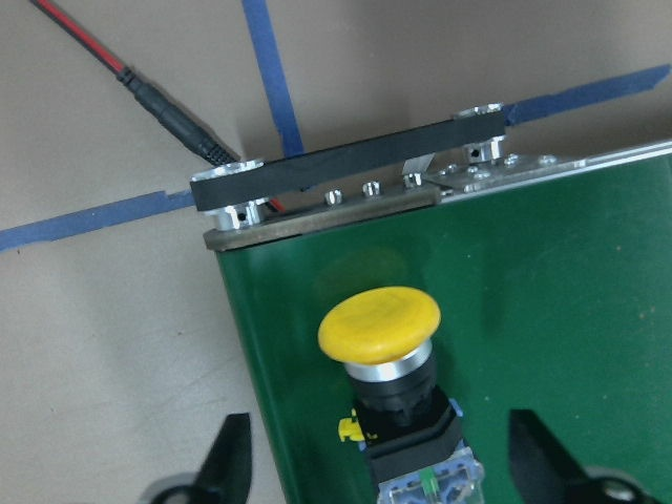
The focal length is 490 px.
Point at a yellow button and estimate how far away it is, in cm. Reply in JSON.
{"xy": [381, 324], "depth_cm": 15.7}
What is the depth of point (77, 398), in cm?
24.5
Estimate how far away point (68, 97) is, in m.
0.21
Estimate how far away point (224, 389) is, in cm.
25.2
